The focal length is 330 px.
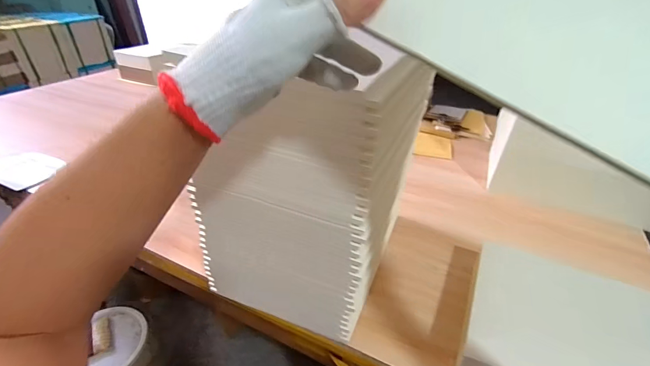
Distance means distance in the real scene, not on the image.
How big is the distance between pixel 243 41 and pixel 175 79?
0.144ft

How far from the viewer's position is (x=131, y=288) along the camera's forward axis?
154.2 cm

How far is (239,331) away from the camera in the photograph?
1392 mm

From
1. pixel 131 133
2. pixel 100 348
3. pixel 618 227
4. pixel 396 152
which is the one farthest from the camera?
pixel 100 348

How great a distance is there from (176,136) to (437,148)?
103.5 cm

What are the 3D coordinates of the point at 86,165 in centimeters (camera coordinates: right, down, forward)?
(-13.7, -1.0, 18.9)

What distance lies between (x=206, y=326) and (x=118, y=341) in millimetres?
622

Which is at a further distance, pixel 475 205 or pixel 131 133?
pixel 475 205

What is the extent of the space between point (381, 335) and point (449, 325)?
11.7cm

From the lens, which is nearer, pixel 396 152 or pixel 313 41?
pixel 313 41

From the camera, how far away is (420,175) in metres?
1.03

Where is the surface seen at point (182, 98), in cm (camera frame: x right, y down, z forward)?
(-7.7, -4.6, 17.8)

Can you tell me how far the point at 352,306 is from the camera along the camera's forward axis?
1.574 ft

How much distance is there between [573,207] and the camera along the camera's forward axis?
74.0cm

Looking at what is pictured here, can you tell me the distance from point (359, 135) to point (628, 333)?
17.88 inches

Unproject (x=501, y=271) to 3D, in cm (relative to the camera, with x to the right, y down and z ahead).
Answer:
(31.2, 15.6, 57.7)

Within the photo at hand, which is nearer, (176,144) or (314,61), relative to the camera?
(176,144)

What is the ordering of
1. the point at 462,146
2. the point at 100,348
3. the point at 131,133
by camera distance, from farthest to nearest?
the point at 462,146, the point at 100,348, the point at 131,133

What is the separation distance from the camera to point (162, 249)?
0.71 metres

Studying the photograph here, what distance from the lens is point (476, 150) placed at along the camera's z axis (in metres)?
1.09

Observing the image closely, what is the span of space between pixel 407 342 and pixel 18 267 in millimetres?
535

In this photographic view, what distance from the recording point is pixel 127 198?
0.653 feet

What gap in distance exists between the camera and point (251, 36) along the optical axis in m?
0.18
